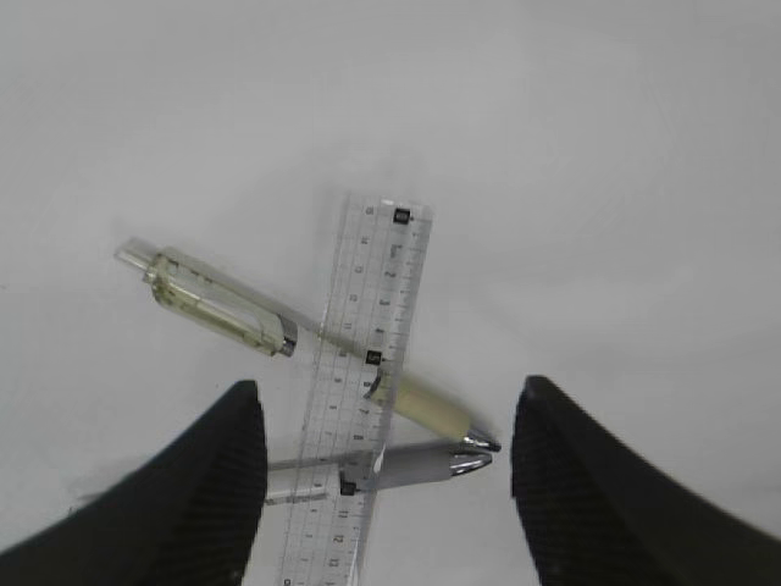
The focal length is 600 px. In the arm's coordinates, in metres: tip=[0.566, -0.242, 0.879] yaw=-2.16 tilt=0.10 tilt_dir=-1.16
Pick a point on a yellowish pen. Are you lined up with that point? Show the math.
Yellowish pen: pixel (212, 300)
Where the gripper would land: (368, 261)
Gap right in the picture ≈ -0.051 m
Gap up in the picture ≈ -0.011 m
Picture right, in the arm's axes = (cos(yaw), sin(yaw)) = (cos(-2.16), sin(-2.16)) = (-0.556, -0.831)
Picture up, in the arm's axes = (-sin(yaw), cos(yaw)) = (0.831, -0.556)
Move = gap right × picture right + gap up × picture up = -0.051 × (-0.556, -0.831) + (-0.011) × (0.831, -0.556) = (0.019, 0.048) m
Goal = tip + move = (0.566, -0.242) + (0.019, 0.048) = (0.585, -0.194) m
Length of the move = √(0.019² + 0.048²) = 0.052 m
Lined up (within 0.02 m)? 0.052 ≥ 0.02, so no
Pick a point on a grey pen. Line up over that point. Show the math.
Grey pen: pixel (416, 464)
Where the gripper would land: (368, 261)
Gap right in the picture ≈ 0.017 m
Gap up in the picture ≈ -0.075 m
Picture right, in the arm's axes = (cos(yaw), sin(yaw)) = (cos(-2.16), sin(-2.16)) = (-0.556, -0.831)
Picture up, in the arm's axes = (-sin(yaw), cos(yaw)) = (0.831, -0.556)
Move = gap right × picture right + gap up × picture up = 0.017 × (-0.556, -0.831) + (-0.075) × (0.831, -0.556) = (-0.072, 0.028) m
Goal = tip + move = (0.566, -0.242) + (-0.072, 0.028) = (0.494, -0.214) m
Length of the move = √((-0.072)² + 0.028²) = 0.077 m
Lined up already (within 0.02 m)? 0.077 ≥ 0.02, so no
